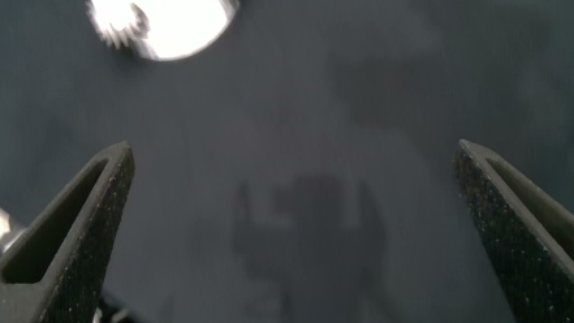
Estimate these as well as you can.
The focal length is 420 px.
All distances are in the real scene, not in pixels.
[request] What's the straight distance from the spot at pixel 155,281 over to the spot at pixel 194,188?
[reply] approx. 9.4 centimeters
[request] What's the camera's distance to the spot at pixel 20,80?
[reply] approx. 38.8 centimeters
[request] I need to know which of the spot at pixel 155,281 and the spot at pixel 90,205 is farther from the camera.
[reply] the spot at pixel 155,281
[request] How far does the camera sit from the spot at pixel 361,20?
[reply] approx. 36.6 centimeters
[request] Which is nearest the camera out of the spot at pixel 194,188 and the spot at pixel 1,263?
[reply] the spot at pixel 1,263
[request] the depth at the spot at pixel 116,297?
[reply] approx. 37.9 centimeters
